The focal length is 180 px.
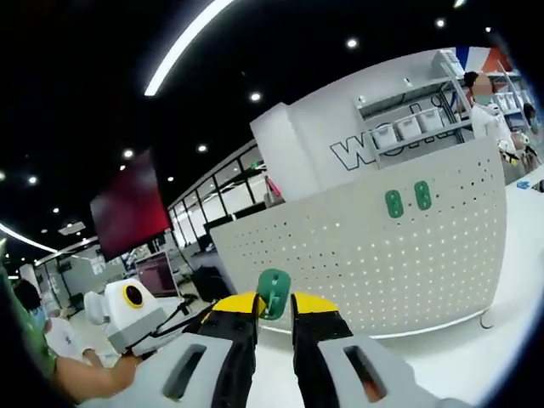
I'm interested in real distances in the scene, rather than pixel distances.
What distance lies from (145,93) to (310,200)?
71.18 inches

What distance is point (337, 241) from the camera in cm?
30.4

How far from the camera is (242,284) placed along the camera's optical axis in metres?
0.494

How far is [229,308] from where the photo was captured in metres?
0.078

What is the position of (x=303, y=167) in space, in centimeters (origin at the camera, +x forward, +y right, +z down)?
(255.5, 42.6, -62.3)

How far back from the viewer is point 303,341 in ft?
0.197

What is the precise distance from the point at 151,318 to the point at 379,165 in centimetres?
215.0

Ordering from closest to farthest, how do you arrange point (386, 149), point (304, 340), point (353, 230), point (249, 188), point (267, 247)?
point (304, 340)
point (353, 230)
point (267, 247)
point (386, 149)
point (249, 188)

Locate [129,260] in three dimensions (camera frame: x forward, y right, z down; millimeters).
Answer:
(3360, -3719, 1283)

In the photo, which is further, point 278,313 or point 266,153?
point 266,153

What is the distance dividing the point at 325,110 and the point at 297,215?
2681mm

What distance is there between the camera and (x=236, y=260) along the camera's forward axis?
1.555 feet

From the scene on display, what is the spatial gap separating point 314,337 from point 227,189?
15.422 ft

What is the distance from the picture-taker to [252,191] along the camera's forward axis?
411.2 cm

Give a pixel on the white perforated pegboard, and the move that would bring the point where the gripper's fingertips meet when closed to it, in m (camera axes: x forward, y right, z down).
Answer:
[365,255], offset (0.151, 0.148, 0.023)

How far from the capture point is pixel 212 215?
516.7 cm

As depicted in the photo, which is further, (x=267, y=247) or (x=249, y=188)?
(x=249, y=188)

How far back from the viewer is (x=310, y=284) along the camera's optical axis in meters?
0.359
